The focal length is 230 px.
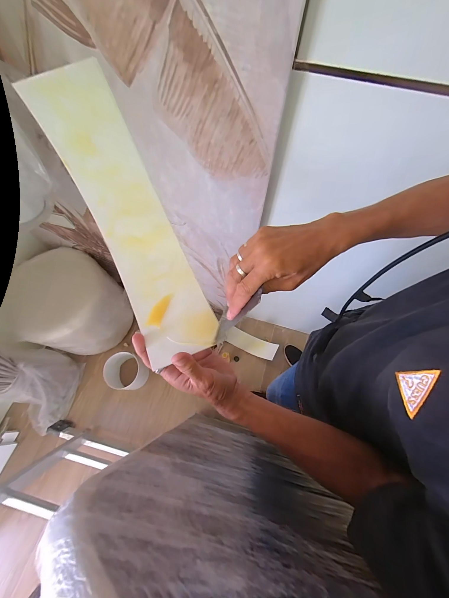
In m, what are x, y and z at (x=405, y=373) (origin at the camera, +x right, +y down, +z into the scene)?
(0.158, 0.065, 0.204)

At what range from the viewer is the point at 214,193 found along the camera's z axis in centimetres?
59.6

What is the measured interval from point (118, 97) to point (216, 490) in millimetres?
668

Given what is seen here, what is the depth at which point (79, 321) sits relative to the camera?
102.0cm

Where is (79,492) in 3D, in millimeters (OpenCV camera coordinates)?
(-140, 187, 225)

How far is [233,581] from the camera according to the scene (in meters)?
0.157

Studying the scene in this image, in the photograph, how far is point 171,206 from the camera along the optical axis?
2.217 ft

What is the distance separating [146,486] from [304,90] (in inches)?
24.56

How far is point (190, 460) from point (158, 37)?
0.688 meters

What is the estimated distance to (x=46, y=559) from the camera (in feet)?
0.557

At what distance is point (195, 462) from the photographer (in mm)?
421

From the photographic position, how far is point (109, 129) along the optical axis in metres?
0.315

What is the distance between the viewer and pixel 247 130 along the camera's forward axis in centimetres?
43.7

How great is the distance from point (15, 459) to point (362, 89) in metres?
1.999

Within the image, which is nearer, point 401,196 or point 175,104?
point 401,196

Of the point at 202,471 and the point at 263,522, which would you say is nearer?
the point at 263,522

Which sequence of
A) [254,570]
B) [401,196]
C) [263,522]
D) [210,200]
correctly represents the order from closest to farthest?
[254,570], [263,522], [401,196], [210,200]

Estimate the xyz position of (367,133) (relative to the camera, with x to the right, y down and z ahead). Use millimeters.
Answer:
(272, -315, 444)

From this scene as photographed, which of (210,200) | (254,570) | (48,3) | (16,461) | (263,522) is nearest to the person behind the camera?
(254,570)

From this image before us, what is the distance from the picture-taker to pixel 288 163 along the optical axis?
1.767ft

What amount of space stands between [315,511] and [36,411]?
1.497m

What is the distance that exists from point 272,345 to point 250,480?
1.000 meters

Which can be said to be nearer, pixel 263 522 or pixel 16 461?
pixel 263 522
